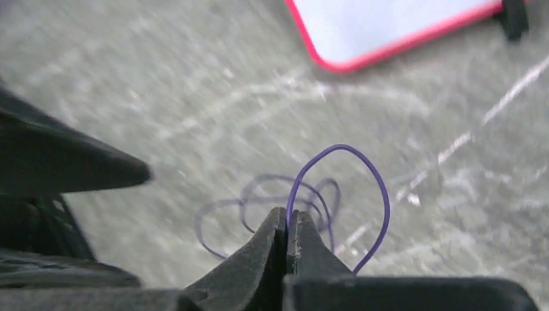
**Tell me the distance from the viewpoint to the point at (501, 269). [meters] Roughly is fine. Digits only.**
0.27

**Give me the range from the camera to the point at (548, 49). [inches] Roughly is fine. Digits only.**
11

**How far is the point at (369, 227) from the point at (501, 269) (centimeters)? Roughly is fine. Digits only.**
10

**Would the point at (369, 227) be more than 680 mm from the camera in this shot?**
nope

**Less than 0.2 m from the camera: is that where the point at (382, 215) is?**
nope

